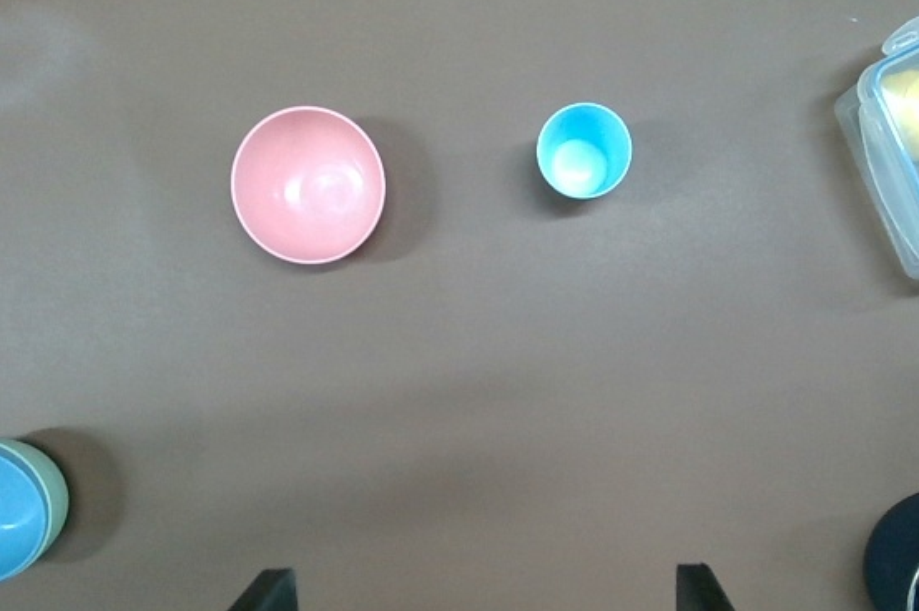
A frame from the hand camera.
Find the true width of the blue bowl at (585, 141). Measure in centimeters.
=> 8.2
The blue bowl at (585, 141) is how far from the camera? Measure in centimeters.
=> 58.9
